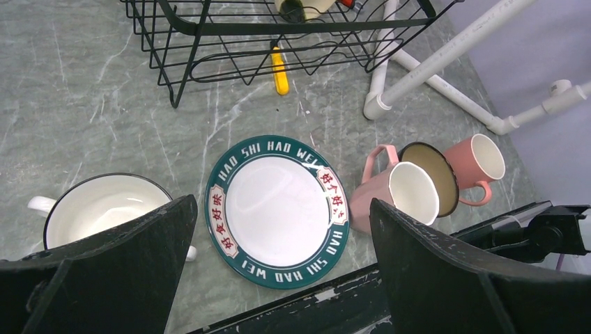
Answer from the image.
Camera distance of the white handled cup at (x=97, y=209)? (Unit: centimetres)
29.0 cm
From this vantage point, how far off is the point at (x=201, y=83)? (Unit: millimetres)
423 mm
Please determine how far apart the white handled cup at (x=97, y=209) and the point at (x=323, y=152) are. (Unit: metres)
0.307 m
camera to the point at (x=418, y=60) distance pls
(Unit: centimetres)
70.2 cm
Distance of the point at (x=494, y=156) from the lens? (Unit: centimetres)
51.1 cm
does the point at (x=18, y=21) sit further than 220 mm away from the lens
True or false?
True
